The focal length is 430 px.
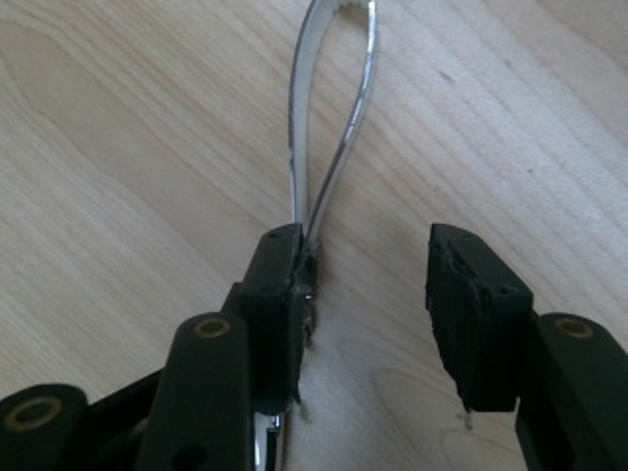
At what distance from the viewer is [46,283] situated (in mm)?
155

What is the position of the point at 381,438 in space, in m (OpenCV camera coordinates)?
(0.023, 0.067, 0.140)

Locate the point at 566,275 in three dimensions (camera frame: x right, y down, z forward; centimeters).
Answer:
(7.5, 1.2, 12.2)

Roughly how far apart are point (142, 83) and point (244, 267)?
6.8 centimetres

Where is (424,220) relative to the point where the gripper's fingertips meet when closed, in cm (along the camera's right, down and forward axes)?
(2.0, -1.1, 1.6)

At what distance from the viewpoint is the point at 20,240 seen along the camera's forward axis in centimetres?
15.4

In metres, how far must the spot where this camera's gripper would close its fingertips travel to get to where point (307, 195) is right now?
0.033

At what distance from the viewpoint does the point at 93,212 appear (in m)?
0.148

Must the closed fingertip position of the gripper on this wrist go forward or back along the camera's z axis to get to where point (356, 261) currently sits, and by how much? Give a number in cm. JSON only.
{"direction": "forward", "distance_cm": 2.2}

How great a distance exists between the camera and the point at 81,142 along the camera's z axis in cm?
14.5

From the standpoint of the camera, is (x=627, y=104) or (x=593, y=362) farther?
(x=627, y=104)

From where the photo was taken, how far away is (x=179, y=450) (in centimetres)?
4.9

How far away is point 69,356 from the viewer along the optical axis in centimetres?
15.7

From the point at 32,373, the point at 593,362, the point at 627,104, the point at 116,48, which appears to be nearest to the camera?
the point at 593,362

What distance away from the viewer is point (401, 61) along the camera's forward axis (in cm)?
12.3

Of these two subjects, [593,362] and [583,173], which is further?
[583,173]

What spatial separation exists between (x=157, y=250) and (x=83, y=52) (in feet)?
0.225

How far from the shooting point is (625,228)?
118 mm

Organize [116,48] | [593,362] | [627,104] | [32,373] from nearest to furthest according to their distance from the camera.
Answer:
[593,362]
[627,104]
[116,48]
[32,373]

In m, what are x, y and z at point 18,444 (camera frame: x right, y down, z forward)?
(-0.035, 0.025, 0.052)

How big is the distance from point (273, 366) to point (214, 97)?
3.63 inches

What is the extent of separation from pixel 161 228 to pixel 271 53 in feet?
0.218

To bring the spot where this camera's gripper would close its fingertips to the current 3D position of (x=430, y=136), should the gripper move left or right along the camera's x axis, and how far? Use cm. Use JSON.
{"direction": "right", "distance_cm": 2.1}

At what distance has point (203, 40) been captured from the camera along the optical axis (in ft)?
0.438

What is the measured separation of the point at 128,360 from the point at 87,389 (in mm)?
21

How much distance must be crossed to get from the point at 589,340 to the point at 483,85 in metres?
0.082

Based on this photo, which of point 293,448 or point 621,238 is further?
point 293,448
